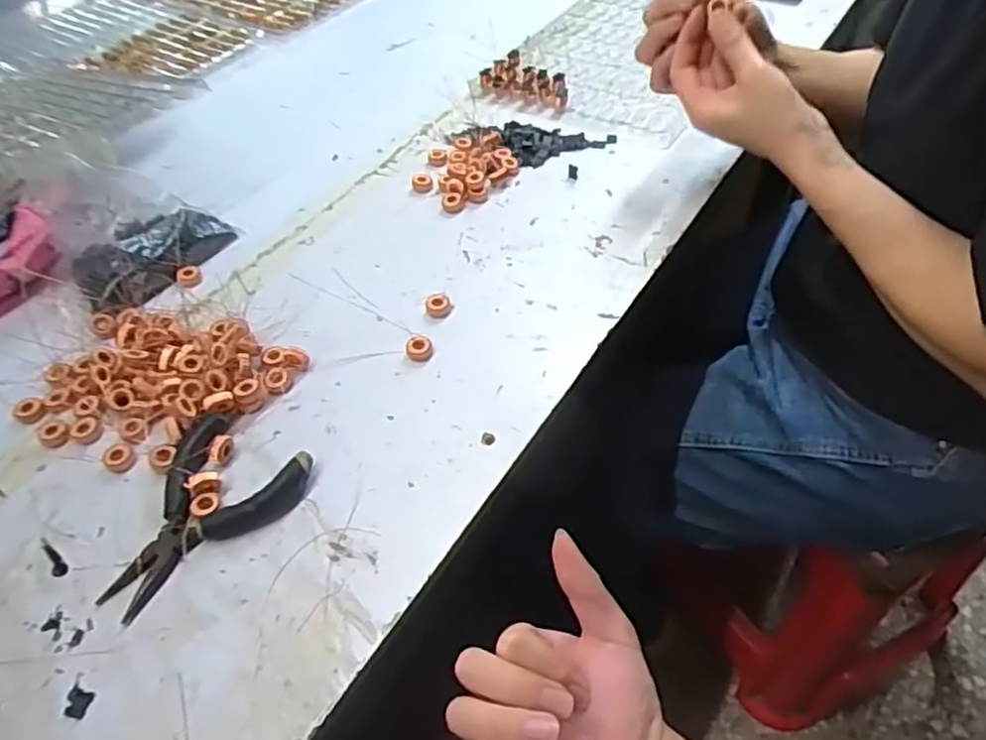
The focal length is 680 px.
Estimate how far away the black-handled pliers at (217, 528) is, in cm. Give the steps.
Opposite edges: (230, 418), (124, 625)
Actual size across the view ≈ 13.9 cm
Size in pixels = √((230 - 124)² + (625 - 418)²) = 233 px
Distance from the camera = focal length · actual size / size in pixels = 680 · 13.9 / 233 = 40.6 cm
